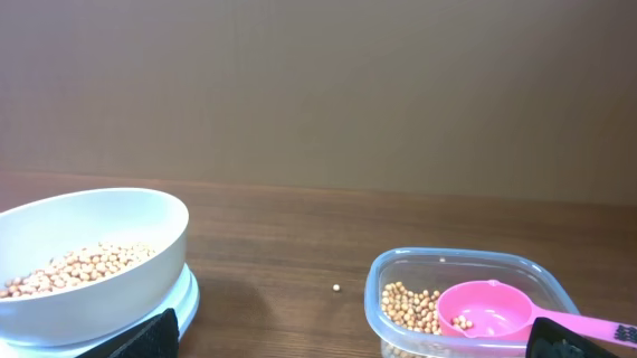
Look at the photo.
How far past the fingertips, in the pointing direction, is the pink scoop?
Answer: 17.6 cm forward.
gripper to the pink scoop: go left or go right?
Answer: My answer: right.
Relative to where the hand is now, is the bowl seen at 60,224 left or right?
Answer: The bowl seen at 60,224? left.
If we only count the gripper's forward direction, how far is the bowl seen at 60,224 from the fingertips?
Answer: 22.6 cm forward.
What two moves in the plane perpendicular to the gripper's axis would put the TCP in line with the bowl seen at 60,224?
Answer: You'd move 28.0 cm left and 9.0 cm down.
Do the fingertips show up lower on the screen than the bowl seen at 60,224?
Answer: Yes.
